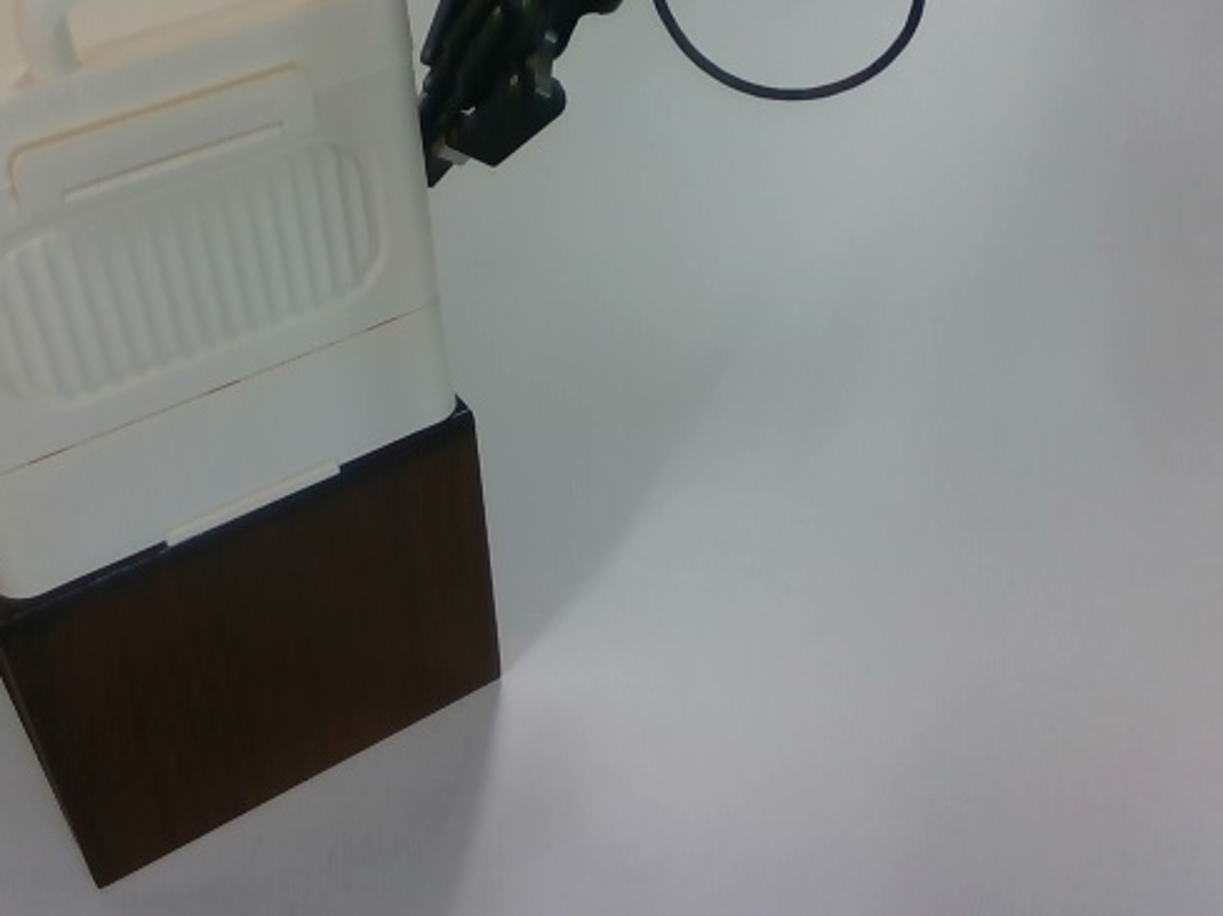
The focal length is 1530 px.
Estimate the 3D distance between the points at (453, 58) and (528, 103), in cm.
7.5
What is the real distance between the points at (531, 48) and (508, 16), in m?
0.024
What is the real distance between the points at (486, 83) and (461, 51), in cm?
2.9
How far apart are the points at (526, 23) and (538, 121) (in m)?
0.045
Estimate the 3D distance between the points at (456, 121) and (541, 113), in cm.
4.6
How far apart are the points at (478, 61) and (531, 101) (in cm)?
4.5
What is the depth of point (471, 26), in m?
0.746
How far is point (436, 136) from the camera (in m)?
0.755
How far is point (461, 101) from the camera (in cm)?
73.7
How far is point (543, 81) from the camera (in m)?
0.699
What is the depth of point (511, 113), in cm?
71.2
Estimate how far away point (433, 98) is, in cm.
77.0
